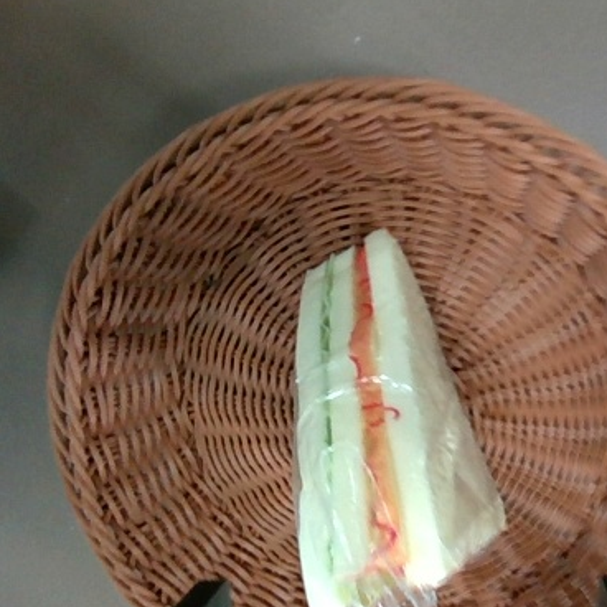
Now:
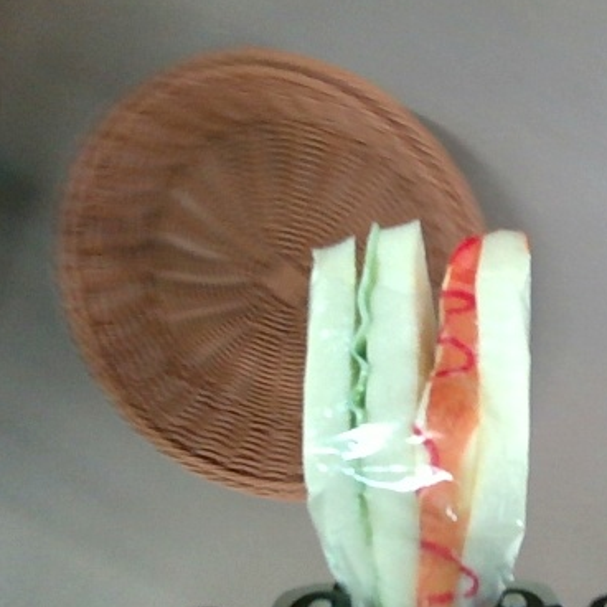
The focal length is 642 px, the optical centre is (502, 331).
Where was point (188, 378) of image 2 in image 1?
[209, 517]
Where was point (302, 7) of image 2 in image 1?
[484, 33]
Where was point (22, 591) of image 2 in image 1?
out of view
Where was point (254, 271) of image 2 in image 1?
hidden
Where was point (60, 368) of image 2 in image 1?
[12, 469]
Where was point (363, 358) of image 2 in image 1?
moved
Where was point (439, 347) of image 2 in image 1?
moved
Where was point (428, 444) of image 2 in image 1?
moved
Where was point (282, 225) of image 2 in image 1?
hidden
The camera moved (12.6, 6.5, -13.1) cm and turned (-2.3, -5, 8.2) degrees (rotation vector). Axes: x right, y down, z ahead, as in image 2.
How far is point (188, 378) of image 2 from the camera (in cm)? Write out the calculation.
Match in image 1: (209, 517)
Lens distortion: small
Corrected for the turn = (209, 517) rotated by (2.3, 5, -8.2) degrees = (303, 518)
Parallax in y = 518 - 378 = 140 px
Pixels from centre = 518 - 331 = 187 px
Depth = (focal length * move down - pixels from centre * move ahead) / parallax = (642 * 6.5 - 187 * (-13.1)) / 140 = (4173 - (-2449.7)) / 140 = 6622.7 / 140 = 47.3 cm
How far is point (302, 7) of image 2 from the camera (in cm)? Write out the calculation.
Match in image 1: (484, 33)
Lens distortion: small
Corrected for the turn = (484, 33) rotated by (2.3, 5, -8.2) degrees = (495, 3)
Parallax in x = 495 - 302 = 193 px
Pixels from centre = 495 - 502 = -7 px
Depth = (focal length * move right - pixels from centre * move ahead) / parallax = (642 * 12.6 - (-7) * (-13.1)) / 193 = (8089.2 - 91.7) / 193 = 7997.5 / 193 = 41.4 cm
